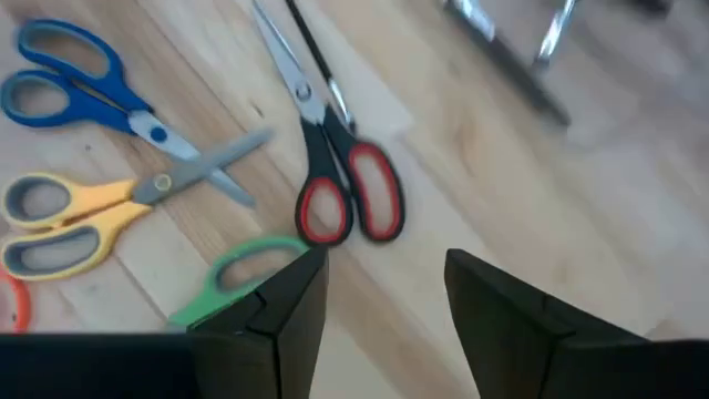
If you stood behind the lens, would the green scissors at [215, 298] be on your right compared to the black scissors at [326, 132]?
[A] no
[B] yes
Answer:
A
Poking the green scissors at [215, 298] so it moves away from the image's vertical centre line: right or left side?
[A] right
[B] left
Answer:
A
